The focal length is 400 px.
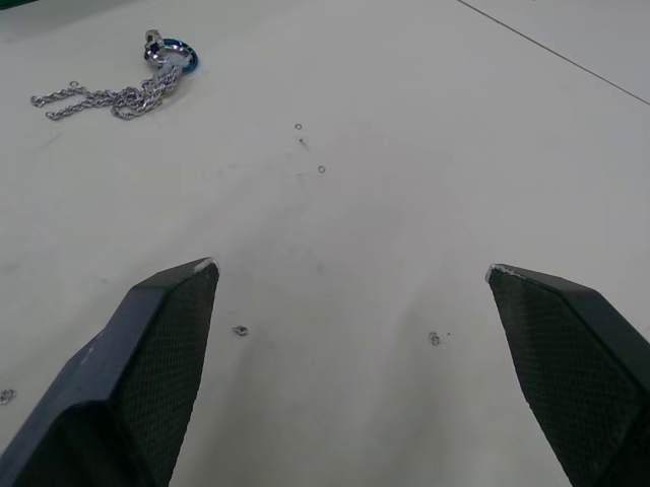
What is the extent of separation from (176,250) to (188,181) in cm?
3.1

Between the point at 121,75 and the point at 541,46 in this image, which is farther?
the point at 541,46

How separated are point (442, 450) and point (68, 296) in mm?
121

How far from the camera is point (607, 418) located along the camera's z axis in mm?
62

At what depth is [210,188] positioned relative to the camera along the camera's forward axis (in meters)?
0.150

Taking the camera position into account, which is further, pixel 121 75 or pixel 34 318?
pixel 121 75

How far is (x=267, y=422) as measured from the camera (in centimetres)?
11.1

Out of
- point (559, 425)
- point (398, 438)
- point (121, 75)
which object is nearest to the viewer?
point (559, 425)

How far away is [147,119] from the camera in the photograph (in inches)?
6.45

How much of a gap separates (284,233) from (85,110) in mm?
99

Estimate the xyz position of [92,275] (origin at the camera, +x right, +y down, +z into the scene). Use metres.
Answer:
(-0.073, 0.010, 0.126)

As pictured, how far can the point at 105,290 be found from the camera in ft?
0.407

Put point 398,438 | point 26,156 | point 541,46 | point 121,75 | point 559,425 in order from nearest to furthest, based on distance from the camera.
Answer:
point 559,425 < point 398,438 < point 26,156 < point 121,75 < point 541,46

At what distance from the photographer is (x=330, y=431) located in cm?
11.5

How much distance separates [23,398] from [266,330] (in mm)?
67

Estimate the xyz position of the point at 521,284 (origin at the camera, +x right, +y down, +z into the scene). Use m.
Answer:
(0.044, 0.009, 0.088)

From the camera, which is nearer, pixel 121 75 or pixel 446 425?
pixel 446 425

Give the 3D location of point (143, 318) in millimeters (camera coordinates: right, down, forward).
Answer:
(-30, 13, 66)

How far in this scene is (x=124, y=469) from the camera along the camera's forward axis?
0.201ft

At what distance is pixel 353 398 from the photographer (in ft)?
0.396

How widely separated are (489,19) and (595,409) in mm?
264

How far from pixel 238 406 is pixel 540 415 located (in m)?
0.076

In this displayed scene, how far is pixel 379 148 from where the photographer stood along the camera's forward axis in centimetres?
17.6
